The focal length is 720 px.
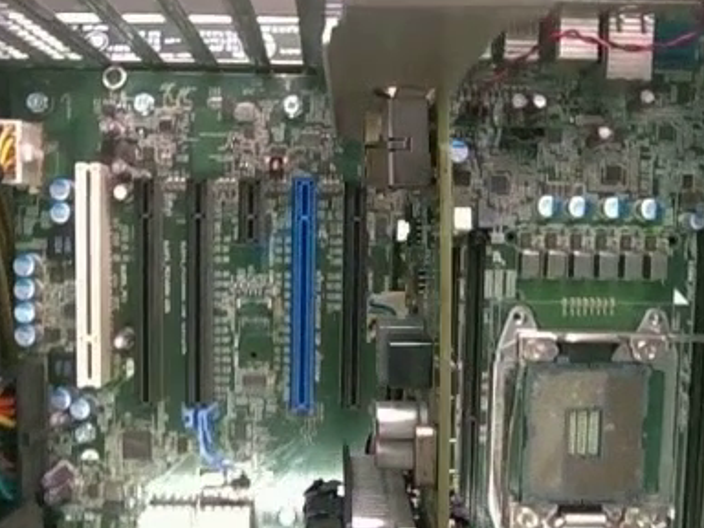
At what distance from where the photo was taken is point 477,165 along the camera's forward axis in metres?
0.29

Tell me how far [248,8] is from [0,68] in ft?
0.41

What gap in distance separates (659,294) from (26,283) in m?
0.25

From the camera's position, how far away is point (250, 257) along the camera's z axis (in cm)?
28.9

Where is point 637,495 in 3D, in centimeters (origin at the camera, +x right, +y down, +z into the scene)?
(11.8, 9.6, 29.5)

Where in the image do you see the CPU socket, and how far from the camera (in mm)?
[580, 442], 295 mm

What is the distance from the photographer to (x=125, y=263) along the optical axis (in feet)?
0.94

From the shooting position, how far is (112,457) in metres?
0.29

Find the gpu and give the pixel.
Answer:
[444, 393]

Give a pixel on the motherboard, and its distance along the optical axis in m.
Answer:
(237, 303), 0.289 m

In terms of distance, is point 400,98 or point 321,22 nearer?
point 400,98

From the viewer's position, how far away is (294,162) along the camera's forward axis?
289mm

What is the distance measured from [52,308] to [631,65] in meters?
0.24

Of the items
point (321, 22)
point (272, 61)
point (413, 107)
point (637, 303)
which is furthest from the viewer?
point (637, 303)

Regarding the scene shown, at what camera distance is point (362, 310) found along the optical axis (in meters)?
0.29

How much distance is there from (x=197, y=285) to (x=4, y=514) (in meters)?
0.11

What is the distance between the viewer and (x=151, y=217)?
11.09 inches

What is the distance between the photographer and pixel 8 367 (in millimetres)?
283

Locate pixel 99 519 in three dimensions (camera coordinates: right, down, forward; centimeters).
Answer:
(-10.3, 10.5, 29.0)
